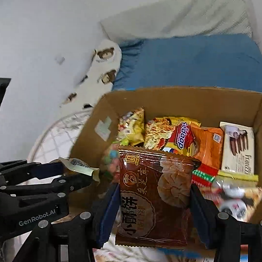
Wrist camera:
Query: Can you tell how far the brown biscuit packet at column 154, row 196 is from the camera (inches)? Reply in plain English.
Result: The distance from the camera to the brown biscuit packet at column 154, row 196 is 4 in.
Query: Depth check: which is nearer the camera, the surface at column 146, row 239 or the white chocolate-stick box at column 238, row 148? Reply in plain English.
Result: Of the two, the surface at column 146, row 239 and the white chocolate-stick box at column 238, row 148, the one nearest the camera is the surface at column 146, row 239.
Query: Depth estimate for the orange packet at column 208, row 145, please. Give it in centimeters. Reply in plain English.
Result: The z-distance from the camera to the orange packet at column 208, row 145 is 26 cm.
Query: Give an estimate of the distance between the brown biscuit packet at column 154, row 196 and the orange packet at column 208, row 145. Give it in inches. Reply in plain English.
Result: The actual distance between the brown biscuit packet at column 154, row 196 and the orange packet at column 208, row 145 is close to 8 in.
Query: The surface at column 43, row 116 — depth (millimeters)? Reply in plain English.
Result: Relative to the camera, the surface at column 43, row 116 sits at a depth of 1090 mm.
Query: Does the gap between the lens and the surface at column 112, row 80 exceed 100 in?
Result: no
